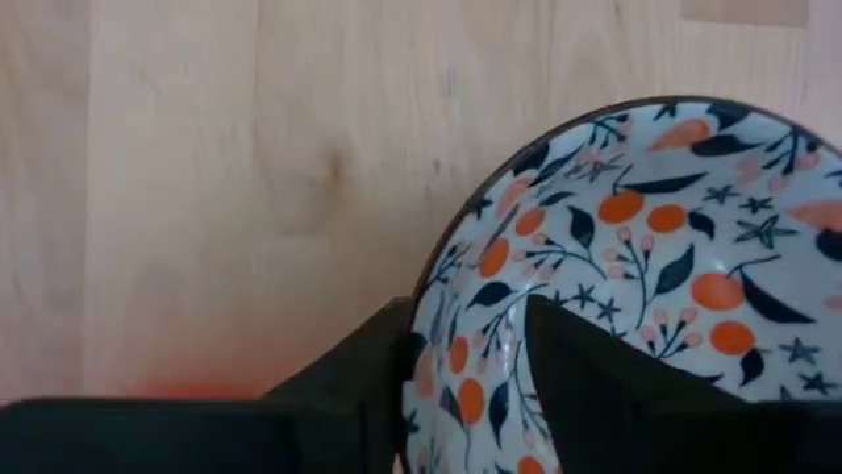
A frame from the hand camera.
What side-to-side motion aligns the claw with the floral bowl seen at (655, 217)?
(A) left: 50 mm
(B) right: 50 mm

(B)

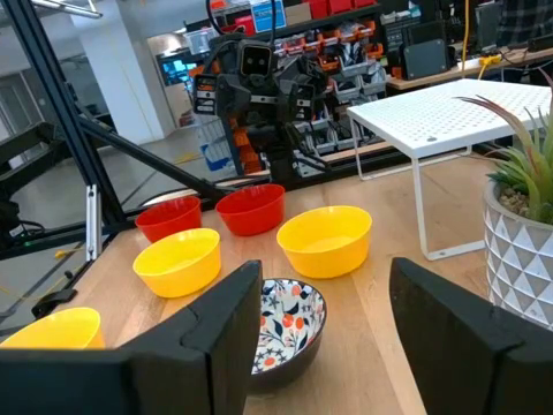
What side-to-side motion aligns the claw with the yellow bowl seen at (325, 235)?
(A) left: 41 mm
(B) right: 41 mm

(B)

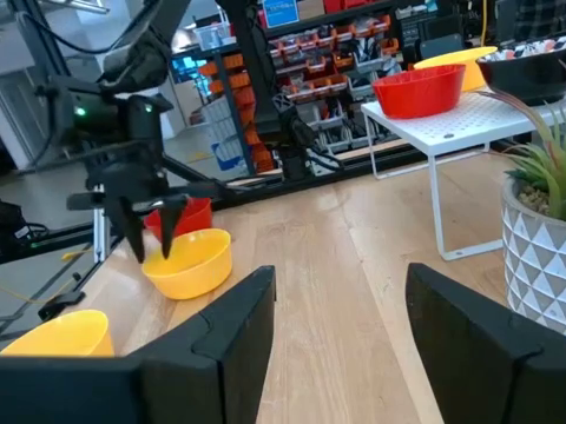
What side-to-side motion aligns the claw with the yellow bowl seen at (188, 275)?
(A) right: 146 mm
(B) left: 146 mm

(B)

